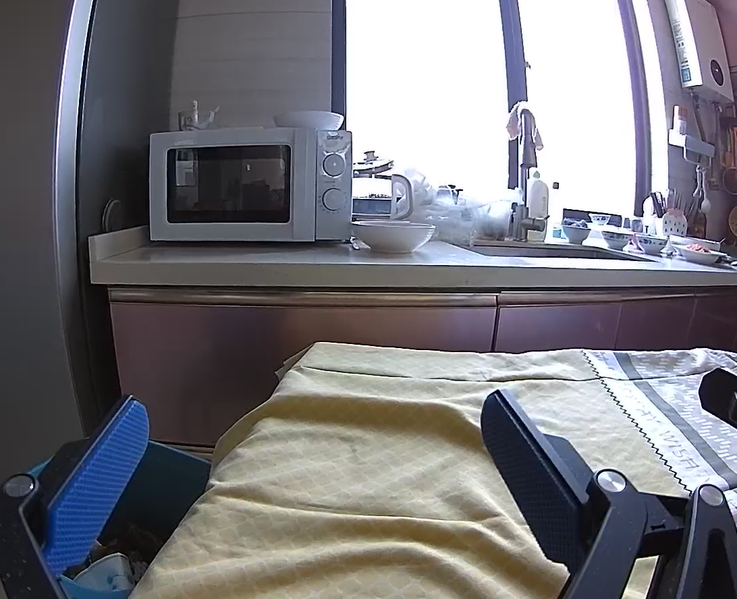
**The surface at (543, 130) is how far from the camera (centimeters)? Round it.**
142cm.

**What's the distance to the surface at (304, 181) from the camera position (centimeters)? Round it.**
Maybe 82cm.

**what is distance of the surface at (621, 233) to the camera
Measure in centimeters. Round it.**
It's 125cm away.

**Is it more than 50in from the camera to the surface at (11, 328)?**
No.

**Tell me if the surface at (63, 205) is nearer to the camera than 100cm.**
Yes.

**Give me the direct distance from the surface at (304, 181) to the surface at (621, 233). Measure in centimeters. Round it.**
The distance is about 111cm.

